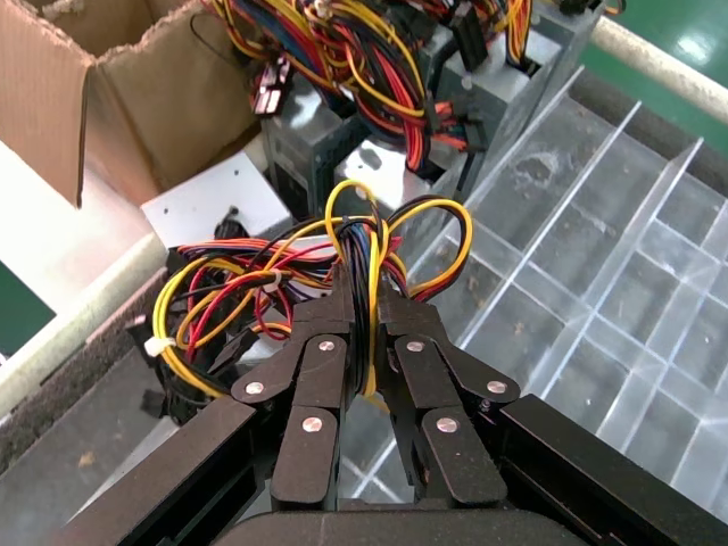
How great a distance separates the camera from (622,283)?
1.690 feet

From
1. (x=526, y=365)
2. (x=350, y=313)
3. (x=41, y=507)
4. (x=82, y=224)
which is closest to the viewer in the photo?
(x=350, y=313)

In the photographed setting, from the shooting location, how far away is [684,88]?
53.8 cm

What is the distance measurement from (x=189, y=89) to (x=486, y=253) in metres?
0.310

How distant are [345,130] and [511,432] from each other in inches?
12.20

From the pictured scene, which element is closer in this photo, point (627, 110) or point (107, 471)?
point (107, 471)

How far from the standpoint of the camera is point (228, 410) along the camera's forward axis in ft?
0.310

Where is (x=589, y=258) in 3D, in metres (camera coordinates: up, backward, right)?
(0.014, -0.523, 0.229)

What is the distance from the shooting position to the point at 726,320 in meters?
0.518

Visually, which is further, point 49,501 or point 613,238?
point 613,238

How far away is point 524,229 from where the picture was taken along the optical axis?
1.728 ft

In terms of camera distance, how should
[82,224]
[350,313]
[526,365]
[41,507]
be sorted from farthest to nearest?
1. [82,224]
2. [526,365]
3. [41,507]
4. [350,313]

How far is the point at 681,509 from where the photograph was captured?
77mm

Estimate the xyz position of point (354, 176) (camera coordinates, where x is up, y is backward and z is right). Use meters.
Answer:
(0.068, -0.352, -0.007)

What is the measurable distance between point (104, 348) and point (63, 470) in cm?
10.1

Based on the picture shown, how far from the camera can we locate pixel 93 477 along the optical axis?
0.382m

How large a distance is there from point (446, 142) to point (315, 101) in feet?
0.333

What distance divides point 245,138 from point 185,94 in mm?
97

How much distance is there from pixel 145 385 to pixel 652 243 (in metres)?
0.503

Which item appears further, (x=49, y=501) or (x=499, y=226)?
(x=499, y=226)

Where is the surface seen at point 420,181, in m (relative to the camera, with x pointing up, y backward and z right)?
(0.064, -0.354, 0.039)

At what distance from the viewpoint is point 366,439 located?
0.420m

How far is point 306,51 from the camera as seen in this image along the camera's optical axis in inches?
12.86
